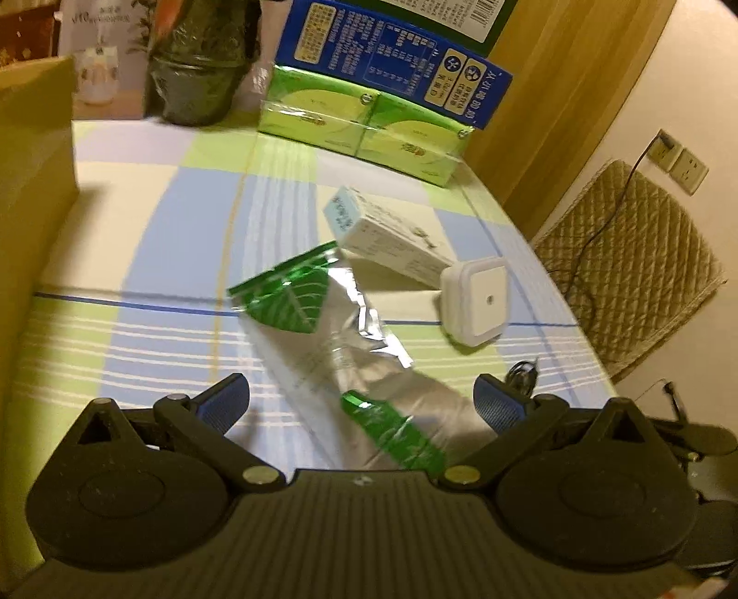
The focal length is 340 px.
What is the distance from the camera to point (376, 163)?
1.417 ft

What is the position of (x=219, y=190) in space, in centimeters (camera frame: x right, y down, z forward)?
(-13.1, -9.5, 28.8)

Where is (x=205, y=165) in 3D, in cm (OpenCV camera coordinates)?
(-15.9, -13.0, 30.7)

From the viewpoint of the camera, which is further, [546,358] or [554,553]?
[546,358]

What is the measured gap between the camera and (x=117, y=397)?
0.476 ft

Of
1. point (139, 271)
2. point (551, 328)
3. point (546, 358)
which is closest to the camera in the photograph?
point (139, 271)

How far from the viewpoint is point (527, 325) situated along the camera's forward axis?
1.036 ft

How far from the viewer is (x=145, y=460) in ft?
0.182

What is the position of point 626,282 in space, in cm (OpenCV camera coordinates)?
(59.4, -2.3, 60.6)

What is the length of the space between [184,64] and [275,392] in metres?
0.352

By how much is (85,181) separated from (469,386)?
0.381 meters

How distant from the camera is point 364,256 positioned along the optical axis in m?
0.235

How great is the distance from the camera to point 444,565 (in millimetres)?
38

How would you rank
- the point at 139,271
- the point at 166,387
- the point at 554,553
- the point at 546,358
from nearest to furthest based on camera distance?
the point at 554,553 → the point at 166,387 → the point at 139,271 → the point at 546,358

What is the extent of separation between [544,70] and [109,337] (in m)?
0.815

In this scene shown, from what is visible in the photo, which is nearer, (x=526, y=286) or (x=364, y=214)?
(x=364, y=214)

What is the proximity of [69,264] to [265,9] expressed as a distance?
0.342 meters

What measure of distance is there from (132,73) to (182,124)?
0.101 metres

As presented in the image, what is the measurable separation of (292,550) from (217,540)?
0.041 ft

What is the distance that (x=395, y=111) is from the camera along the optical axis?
37.4 centimetres

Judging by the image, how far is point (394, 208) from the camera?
0.369 m

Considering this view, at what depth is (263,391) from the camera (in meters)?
0.184

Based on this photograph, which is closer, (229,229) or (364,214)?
(364,214)
